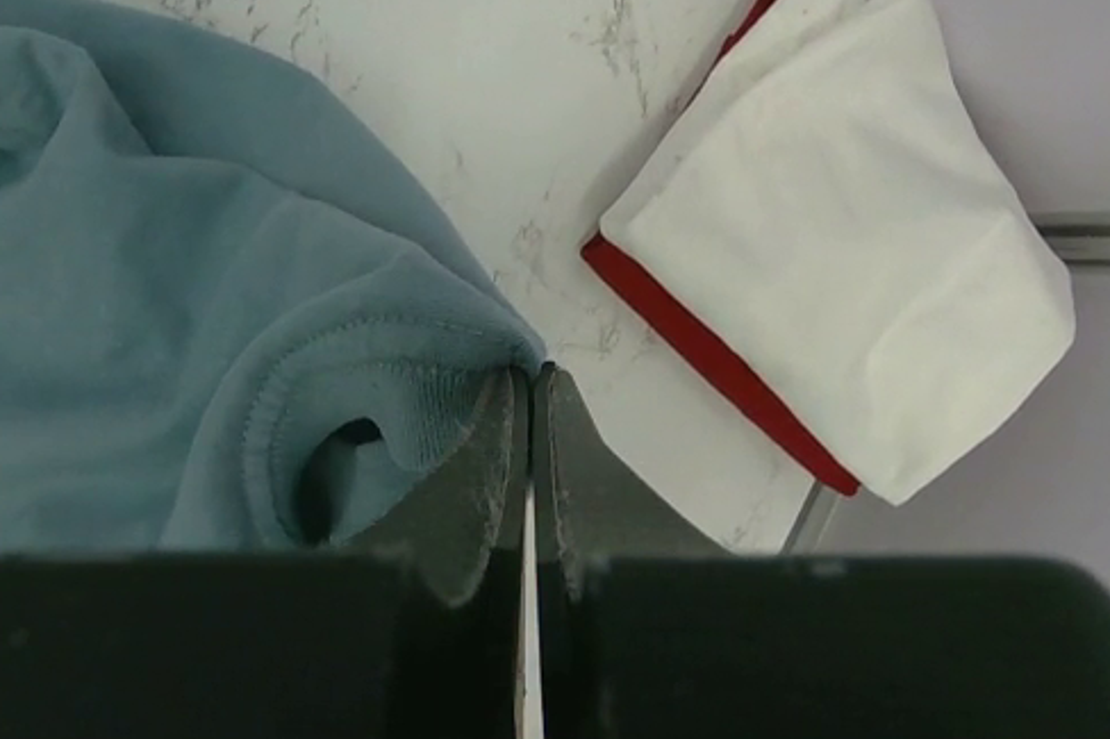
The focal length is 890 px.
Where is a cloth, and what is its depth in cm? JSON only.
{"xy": [824, 208], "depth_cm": 45.0}
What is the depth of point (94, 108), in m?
0.276
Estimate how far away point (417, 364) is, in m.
0.163
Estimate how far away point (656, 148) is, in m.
0.475
